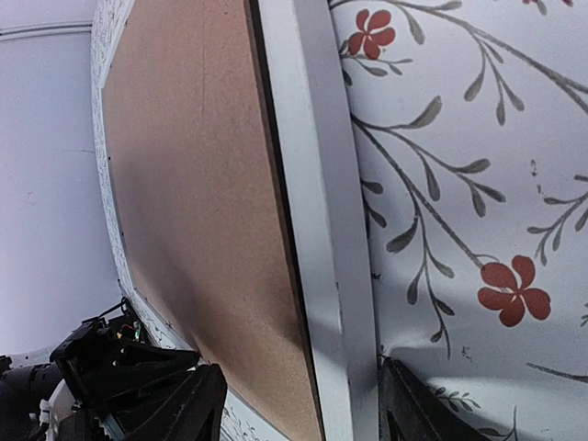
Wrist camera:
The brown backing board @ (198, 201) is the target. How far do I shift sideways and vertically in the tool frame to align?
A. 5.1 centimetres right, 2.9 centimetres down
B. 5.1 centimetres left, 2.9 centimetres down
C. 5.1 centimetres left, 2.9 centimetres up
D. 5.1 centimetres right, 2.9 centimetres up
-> C
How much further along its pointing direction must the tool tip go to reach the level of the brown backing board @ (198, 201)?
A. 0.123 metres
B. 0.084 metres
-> B
